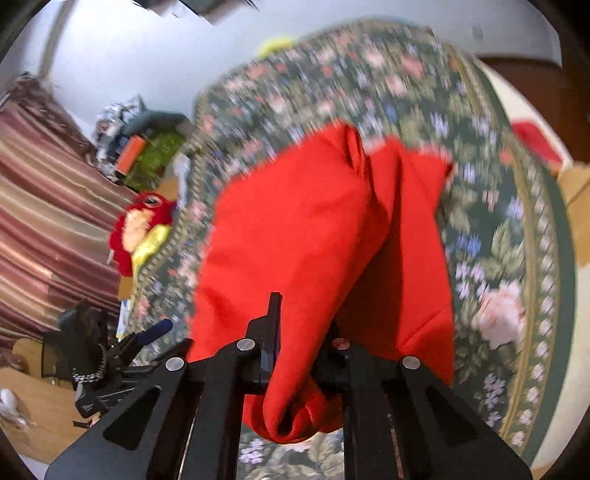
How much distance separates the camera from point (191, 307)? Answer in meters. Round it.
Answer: 0.36 meters
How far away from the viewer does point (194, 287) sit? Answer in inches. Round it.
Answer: 15 inches
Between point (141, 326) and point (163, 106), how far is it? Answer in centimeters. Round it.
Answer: 165 centimeters
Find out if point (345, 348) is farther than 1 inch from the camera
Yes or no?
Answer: yes
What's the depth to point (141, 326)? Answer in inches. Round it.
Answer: 15 inches
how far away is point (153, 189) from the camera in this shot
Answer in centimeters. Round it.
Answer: 150 centimeters
